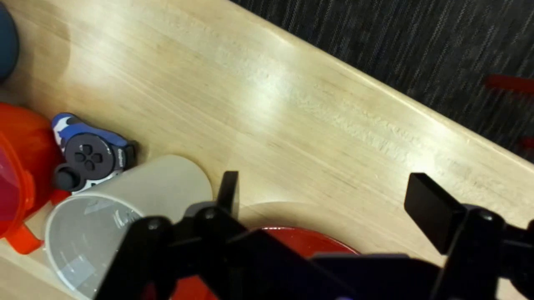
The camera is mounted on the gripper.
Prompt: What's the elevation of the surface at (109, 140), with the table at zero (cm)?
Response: 3.4

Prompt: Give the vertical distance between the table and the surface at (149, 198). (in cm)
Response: 10.3

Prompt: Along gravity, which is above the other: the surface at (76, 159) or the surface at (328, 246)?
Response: surface at (76, 159)

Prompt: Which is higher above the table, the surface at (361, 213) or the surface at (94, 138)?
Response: surface at (94, 138)

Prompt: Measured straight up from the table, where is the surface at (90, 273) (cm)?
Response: 10.4

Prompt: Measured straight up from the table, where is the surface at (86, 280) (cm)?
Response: 10.9

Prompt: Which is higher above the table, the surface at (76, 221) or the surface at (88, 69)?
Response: surface at (76, 221)

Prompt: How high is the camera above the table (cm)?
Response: 28.4

